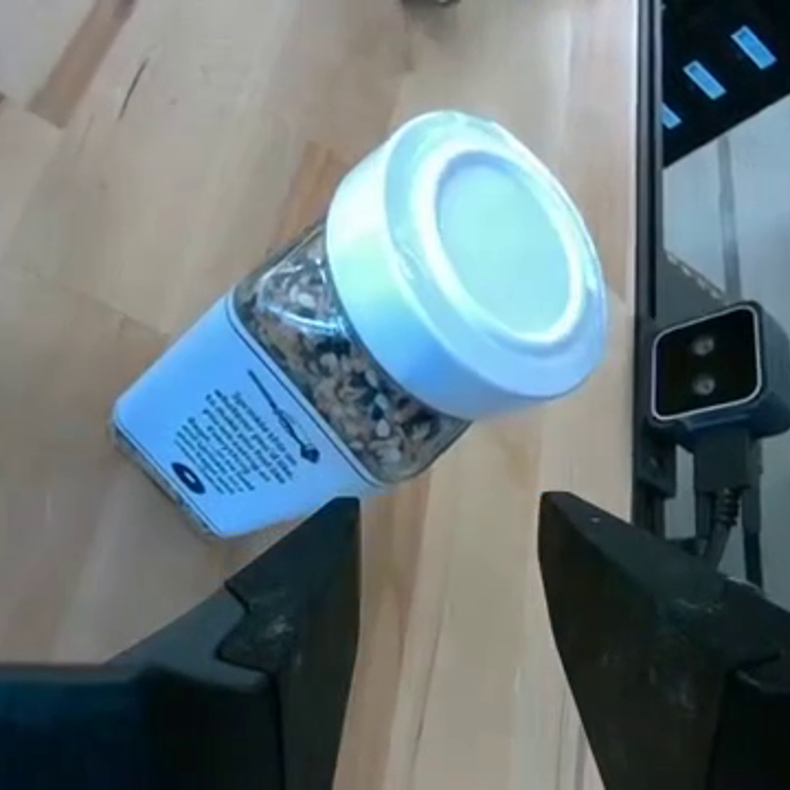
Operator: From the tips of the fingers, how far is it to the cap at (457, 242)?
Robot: 1.7 in.
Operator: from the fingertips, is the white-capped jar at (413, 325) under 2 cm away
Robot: no
